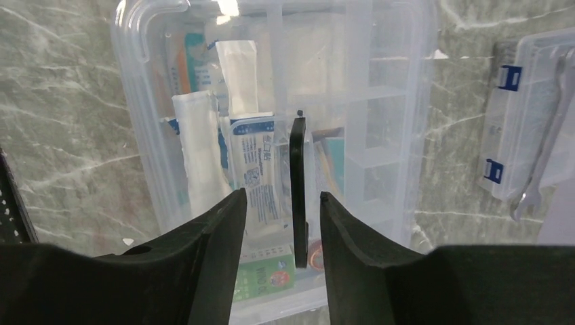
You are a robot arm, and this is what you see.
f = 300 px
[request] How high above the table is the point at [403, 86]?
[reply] Its height is 129 mm.
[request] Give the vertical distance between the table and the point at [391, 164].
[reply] It's 128 mm up.
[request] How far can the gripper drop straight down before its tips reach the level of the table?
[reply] The drop is 156 mm.
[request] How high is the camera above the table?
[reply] It's 283 mm up.
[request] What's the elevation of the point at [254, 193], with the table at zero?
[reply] It's 122 mm up.
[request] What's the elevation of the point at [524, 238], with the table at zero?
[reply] It's 0 mm up.
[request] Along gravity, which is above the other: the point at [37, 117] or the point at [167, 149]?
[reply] The point at [167, 149] is higher.
